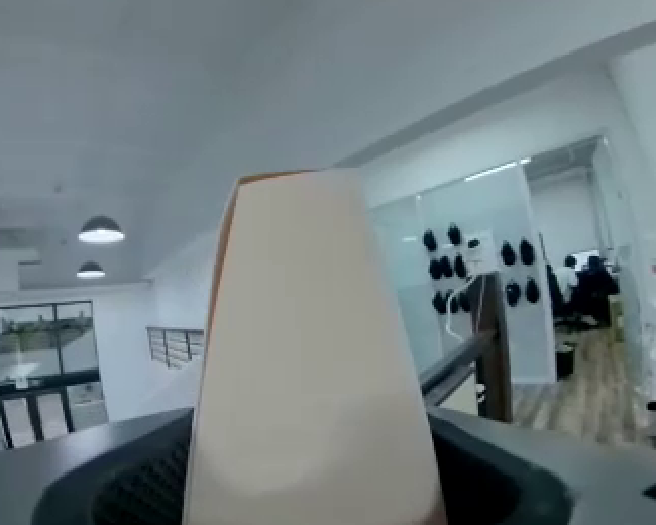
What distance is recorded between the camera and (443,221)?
3.679 metres

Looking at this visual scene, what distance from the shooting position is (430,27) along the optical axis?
149.8 cm

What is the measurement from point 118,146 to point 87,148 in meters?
0.405

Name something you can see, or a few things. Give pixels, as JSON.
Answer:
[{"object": "folder", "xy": [307, 352]}]

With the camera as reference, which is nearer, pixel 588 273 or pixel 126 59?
pixel 126 59

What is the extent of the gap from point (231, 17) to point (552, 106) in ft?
10.606

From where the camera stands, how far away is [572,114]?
248.1 cm

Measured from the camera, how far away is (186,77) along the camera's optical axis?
2664 mm

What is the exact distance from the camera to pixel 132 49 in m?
2.102

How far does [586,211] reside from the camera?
4.574 meters

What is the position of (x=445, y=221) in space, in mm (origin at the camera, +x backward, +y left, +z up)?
(-3657, -1456, 511)

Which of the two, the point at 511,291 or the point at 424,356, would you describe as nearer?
the point at 511,291

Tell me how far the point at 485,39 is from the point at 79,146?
4.367 m

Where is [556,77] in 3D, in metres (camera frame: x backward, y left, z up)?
(-1.232, -1.190, 0.944)

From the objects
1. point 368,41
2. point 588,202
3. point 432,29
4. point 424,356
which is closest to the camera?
point 432,29

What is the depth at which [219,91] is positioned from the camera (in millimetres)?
2990

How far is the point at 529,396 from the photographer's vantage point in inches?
101.62

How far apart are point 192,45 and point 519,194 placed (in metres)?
3.630
